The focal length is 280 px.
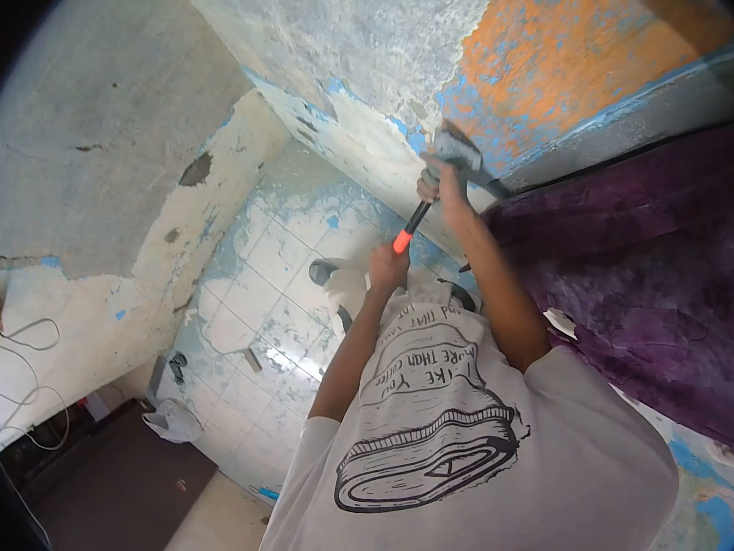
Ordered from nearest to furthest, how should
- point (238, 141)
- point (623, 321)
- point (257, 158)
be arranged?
point (623, 321) → point (238, 141) → point (257, 158)

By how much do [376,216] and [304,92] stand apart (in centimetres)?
87.5

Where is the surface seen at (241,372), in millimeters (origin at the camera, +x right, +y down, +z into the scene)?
(-806, 601, 1585)

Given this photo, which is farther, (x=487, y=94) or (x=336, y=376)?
(x=336, y=376)

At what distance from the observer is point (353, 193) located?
147.9 centimetres

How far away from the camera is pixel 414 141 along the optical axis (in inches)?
20.74

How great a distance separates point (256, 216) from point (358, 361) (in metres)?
1.310

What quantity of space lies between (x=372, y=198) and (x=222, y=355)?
131.3 cm

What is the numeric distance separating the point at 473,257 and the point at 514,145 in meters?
0.184

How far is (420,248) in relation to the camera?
4.887 feet

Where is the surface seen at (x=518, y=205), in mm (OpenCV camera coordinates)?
(220, -105, 364)

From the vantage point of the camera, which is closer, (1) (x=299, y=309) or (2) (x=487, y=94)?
(2) (x=487, y=94)

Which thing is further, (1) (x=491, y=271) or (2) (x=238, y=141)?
(2) (x=238, y=141)

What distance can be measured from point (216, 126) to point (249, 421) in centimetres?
170.5

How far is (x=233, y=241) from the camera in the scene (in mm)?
1529

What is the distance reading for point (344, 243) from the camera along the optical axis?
1508 millimetres

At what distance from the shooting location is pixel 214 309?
156.4cm

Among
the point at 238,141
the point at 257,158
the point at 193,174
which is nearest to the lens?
the point at 193,174

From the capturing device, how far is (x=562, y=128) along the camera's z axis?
21.6 centimetres

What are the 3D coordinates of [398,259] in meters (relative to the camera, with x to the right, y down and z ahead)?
(0.061, -0.032, 0.555)

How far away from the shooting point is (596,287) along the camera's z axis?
0.455m

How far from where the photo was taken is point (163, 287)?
1.186 m

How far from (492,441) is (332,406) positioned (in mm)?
264
